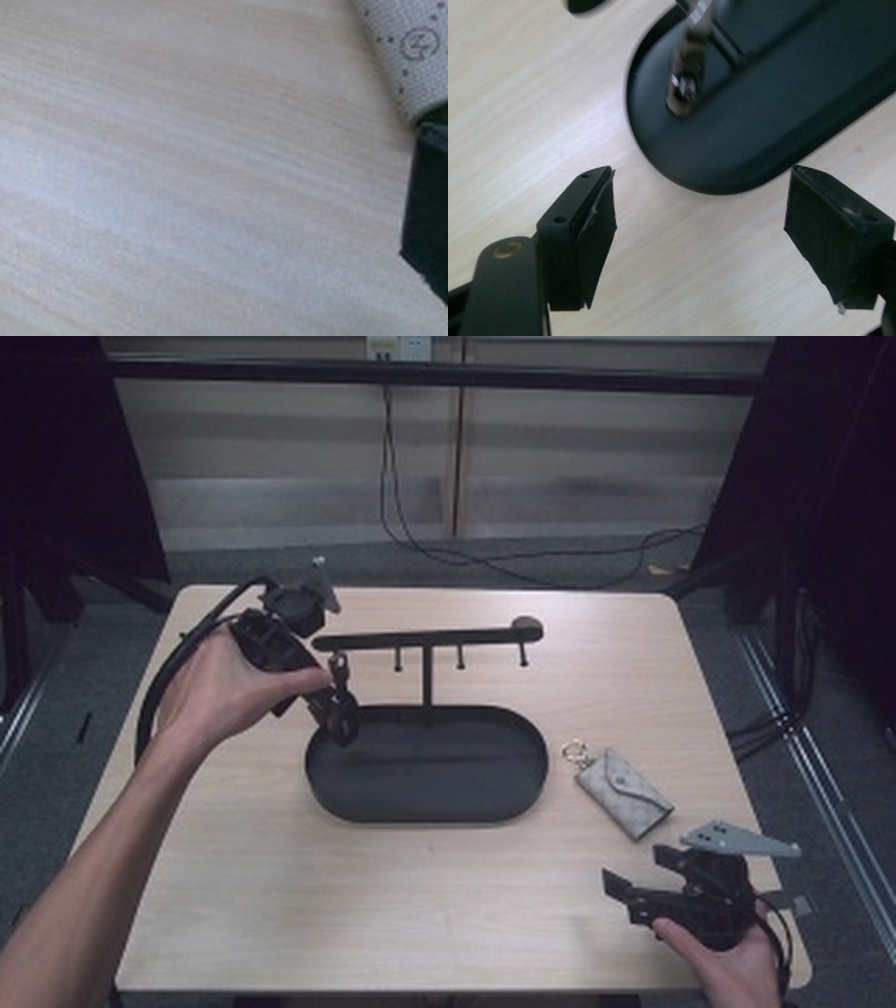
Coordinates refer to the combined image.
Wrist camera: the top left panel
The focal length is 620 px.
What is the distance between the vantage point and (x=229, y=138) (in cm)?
16.6

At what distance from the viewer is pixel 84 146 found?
6.58 inches

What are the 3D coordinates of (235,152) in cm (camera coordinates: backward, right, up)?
(-16.3, 0.2, 0.4)

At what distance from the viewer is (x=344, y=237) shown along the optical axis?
0.152 metres

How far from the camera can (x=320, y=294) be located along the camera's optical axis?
14.6cm

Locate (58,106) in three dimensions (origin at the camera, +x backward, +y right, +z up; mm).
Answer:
(-173, -48, 18)

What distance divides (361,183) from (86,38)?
9.0 centimetres

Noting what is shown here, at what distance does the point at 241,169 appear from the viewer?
0.161m

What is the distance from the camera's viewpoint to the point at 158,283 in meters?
0.149

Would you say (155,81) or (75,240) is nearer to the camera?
(75,240)

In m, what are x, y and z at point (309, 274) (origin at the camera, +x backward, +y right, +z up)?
(-0.148, 0.019, -0.024)

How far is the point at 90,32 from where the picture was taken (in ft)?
0.606

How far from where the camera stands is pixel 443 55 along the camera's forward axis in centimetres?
15.0

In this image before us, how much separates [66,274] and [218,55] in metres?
0.074

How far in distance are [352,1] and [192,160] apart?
6.2 cm

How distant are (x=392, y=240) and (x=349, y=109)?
0.036m

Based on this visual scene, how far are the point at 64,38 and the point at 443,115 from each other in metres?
0.108

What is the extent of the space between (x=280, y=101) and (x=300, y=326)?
59mm

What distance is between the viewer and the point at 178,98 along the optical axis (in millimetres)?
172

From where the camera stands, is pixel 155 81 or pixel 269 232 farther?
pixel 155 81
